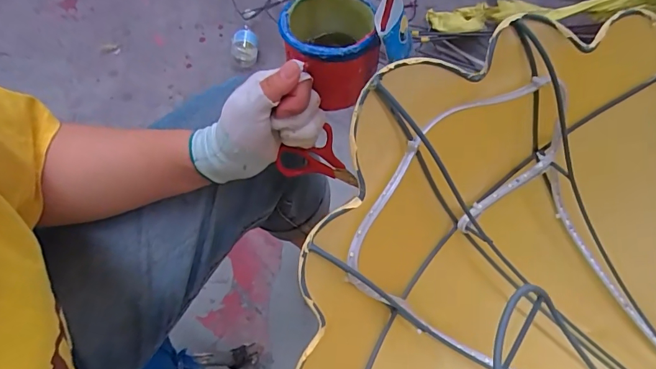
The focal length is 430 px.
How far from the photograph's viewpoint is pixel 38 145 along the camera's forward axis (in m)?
0.372

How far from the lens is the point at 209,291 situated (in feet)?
2.868

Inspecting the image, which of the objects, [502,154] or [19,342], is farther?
[502,154]

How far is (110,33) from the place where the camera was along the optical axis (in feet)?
3.866

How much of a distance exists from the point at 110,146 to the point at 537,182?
1.330 ft

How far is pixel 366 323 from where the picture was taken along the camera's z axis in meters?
0.351

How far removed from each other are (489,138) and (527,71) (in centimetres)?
6.0

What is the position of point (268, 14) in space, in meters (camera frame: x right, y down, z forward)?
(-0.154, -0.437, 1.096)

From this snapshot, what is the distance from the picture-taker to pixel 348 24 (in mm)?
411

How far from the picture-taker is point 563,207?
44.0 cm

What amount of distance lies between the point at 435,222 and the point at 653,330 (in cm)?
25.5

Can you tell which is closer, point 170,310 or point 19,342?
point 19,342

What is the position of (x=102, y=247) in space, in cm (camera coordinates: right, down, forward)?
(-21.6, 6.0, 42.3)

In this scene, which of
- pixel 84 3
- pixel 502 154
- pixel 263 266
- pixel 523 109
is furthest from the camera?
pixel 84 3

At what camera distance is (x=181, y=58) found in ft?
3.702

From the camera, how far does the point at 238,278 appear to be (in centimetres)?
89.9

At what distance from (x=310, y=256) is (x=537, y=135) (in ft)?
0.800

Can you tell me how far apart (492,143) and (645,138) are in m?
0.156

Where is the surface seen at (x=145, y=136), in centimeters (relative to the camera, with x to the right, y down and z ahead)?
(-16.4, -4.4, 39.1)

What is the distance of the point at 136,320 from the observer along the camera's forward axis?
44.6cm

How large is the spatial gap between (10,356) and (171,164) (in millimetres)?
178

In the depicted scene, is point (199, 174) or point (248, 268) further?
point (248, 268)

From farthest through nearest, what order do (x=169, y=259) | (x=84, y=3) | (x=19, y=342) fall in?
(x=84, y=3), (x=169, y=259), (x=19, y=342)
